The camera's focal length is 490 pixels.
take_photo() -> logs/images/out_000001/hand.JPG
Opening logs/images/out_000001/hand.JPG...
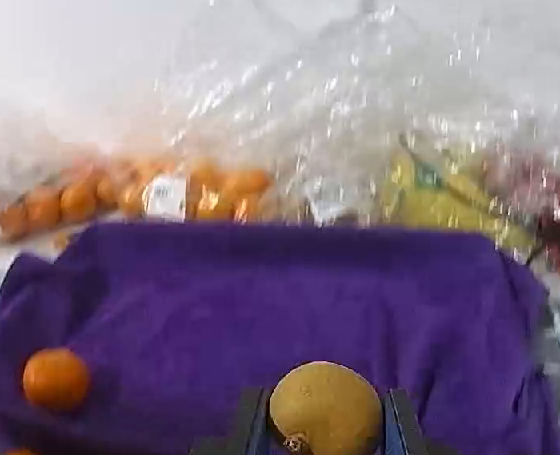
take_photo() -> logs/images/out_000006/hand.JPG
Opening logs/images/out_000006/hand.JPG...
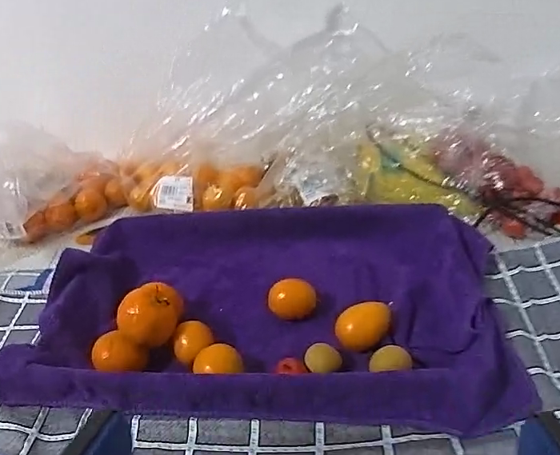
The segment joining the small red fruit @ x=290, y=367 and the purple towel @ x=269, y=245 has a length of 0.168 m.
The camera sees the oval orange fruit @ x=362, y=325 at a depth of 0.336 m.
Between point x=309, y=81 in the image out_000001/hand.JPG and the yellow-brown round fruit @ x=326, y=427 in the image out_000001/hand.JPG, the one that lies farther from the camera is point x=309, y=81 in the image out_000001/hand.JPG.
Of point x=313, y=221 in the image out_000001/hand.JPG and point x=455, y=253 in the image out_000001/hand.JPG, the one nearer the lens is point x=455, y=253 in the image out_000001/hand.JPG.
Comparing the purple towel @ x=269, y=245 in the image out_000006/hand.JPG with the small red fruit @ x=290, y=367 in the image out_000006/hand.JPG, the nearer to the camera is the small red fruit.
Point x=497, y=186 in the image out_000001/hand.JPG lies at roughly 0.359 m from the camera.
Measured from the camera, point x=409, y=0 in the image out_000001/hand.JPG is 0.425 m away.
